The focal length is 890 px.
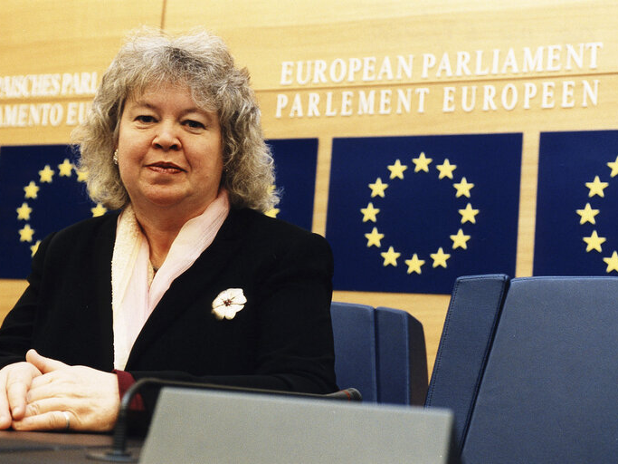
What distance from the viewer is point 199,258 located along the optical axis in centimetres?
171

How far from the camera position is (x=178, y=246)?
1752mm

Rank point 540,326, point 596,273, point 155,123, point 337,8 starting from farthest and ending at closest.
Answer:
point 337,8
point 596,273
point 155,123
point 540,326

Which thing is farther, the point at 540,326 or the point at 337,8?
the point at 337,8

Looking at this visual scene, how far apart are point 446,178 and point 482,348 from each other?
1468mm

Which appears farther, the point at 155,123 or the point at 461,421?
the point at 155,123

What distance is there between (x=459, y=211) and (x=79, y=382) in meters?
1.85

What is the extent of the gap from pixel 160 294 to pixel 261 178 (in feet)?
1.21

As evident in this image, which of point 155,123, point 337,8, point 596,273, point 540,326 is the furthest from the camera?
point 337,8

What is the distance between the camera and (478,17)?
10.0 feet

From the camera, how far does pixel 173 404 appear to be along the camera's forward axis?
0.74 m

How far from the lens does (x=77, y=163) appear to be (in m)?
3.43

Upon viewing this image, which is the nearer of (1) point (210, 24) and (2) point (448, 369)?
(2) point (448, 369)

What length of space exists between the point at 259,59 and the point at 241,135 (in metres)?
1.47

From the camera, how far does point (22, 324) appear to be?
1.73 metres

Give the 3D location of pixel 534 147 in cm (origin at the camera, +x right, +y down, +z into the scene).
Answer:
(73, -27, 289)

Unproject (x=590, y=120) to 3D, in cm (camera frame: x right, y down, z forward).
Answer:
(90, -36, 286)

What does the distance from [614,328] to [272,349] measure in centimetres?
58

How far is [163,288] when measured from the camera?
169 centimetres

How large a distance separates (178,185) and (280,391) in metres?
0.62

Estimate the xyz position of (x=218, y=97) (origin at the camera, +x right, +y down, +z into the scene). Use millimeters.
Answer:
(-186, -276, 1816)

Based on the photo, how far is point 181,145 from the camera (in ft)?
5.88

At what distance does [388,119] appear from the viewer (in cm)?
310
